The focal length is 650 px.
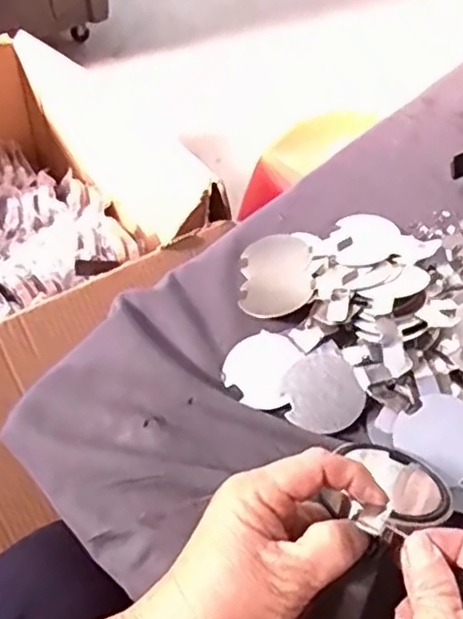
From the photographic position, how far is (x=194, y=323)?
466 mm

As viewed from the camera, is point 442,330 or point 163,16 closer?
point 442,330

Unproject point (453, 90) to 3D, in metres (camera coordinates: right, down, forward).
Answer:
(0.244, -0.240, 0.692)

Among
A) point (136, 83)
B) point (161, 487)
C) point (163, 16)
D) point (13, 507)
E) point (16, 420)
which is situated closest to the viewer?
point (161, 487)

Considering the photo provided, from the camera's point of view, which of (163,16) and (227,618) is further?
(163,16)

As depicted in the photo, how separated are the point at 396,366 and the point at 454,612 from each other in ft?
0.559

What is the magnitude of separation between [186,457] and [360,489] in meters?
0.117

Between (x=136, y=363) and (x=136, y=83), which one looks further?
(x=136, y=83)

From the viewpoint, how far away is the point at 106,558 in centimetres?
37.3

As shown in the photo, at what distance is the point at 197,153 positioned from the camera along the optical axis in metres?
1.415

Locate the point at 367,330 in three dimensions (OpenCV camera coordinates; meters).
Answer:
(0.094, 0.015, 0.445)

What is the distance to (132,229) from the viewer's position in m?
1.021

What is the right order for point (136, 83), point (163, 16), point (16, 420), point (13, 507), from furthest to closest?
point (163, 16), point (136, 83), point (13, 507), point (16, 420)

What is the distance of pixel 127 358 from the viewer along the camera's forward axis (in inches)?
17.34

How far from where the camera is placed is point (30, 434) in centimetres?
42.0

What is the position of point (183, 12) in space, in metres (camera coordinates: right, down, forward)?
(-0.135, -0.834, 1.818)

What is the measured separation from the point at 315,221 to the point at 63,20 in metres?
1.361

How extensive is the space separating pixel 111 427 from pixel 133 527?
0.065 m

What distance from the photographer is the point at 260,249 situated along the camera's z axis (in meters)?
0.519

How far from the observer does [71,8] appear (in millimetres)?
1635

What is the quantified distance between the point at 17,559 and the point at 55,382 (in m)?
0.123

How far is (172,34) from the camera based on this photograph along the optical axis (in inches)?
72.09

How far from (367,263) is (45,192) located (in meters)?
0.648
